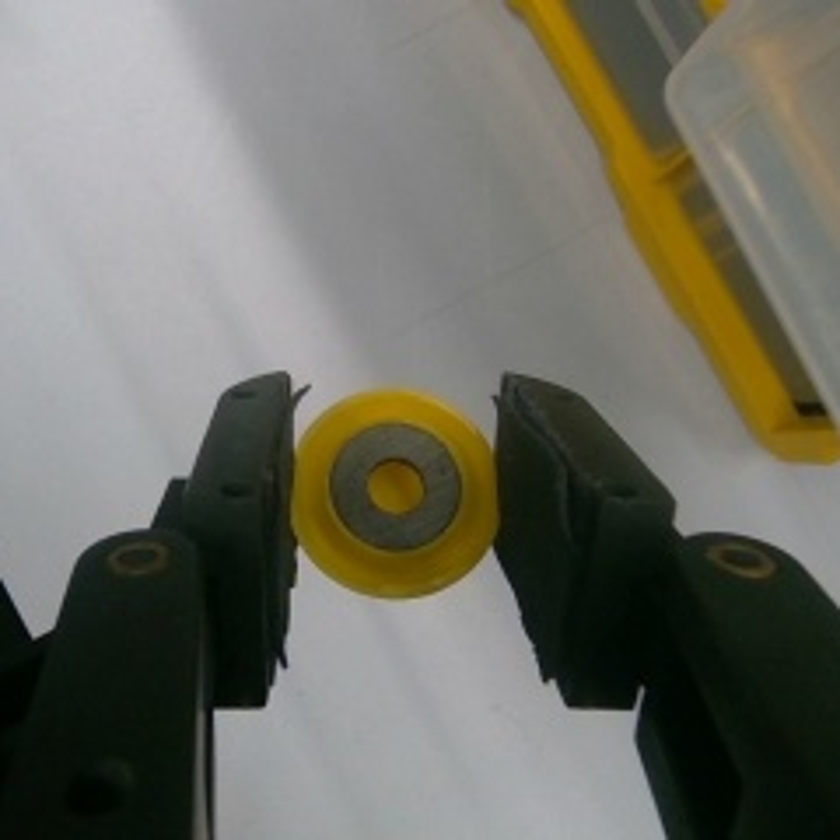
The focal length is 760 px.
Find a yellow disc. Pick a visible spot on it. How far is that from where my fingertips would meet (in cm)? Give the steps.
Where the fingertips would meet: at (395, 464), depth ≈ 11.2 cm
Yellow disc: at (393, 435), depth ≈ 8.7 cm
Forward = object depth - fingertip depth = 8.7 - 11.2 = -2.5 cm
Right of the fingertips ≈ -0.2 cm
Down from the fingertips ≈ -0.5 cm
Total distance = sqrt(forward^2 + right^2 + down^2) = sqrt((-2.5)^2 + (-0.2)^2 + (-0.5)^2) = 2.6 cm
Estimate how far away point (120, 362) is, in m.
0.355
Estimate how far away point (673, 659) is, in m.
0.066
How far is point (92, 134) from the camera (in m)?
0.357
